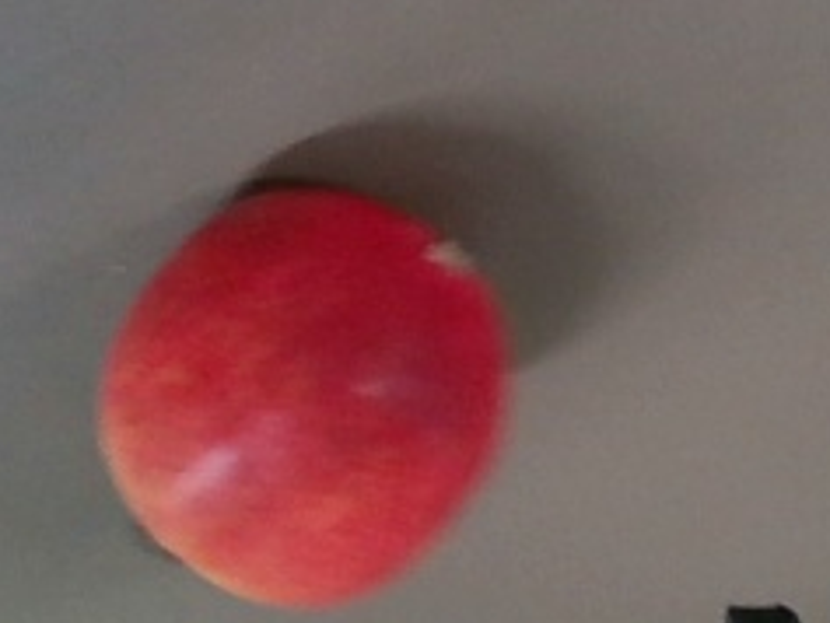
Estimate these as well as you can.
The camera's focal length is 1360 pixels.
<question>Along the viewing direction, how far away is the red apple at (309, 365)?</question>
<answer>Approximately 9.3 in.</answer>
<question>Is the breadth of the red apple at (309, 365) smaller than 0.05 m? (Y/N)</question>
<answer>N.</answer>
